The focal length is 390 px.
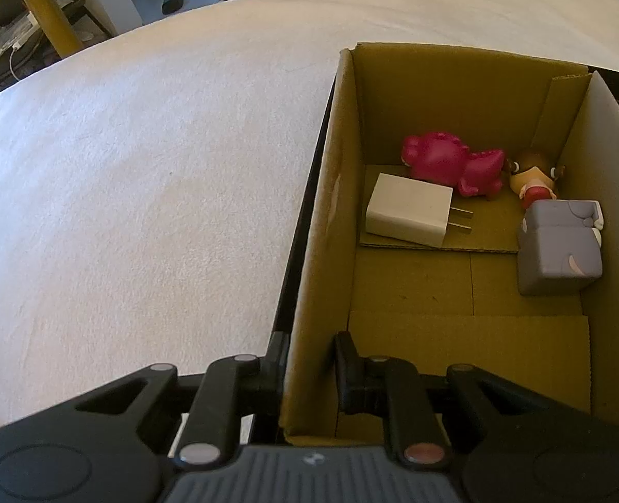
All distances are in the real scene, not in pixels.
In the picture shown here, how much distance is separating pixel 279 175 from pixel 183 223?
79 mm

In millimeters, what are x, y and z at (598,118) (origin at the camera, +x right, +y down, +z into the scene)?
(154, -71, 153)

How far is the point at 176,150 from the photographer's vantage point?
1.063ft

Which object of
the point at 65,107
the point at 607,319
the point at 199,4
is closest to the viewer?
the point at 607,319

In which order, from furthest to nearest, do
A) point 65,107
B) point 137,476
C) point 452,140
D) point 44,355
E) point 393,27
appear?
1. point 65,107
2. point 393,27
3. point 44,355
4. point 452,140
5. point 137,476

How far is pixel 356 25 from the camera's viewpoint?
0.376 m

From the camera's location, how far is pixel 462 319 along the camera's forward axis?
0.609ft

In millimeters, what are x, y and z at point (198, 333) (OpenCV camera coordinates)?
(-68, 50, 225)

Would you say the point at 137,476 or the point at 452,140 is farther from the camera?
the point at 452,140

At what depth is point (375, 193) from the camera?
0.691 feet

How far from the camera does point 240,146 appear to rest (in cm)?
30.6

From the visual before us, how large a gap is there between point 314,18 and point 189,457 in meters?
0.466

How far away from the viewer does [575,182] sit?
0.186 metres

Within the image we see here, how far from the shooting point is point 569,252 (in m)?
0.154

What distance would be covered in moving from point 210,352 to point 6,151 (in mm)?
518

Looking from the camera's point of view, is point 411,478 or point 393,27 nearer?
point 411,478

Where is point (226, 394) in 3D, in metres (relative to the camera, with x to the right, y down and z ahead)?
(-0.019, 0.032, 0.080)

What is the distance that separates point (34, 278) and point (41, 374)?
10.0 cm

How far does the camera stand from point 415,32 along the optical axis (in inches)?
13.76

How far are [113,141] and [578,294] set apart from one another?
0.427 m

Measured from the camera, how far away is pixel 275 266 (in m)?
0.238

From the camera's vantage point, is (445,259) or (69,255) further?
(69,255)

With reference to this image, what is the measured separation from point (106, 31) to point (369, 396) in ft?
5.856
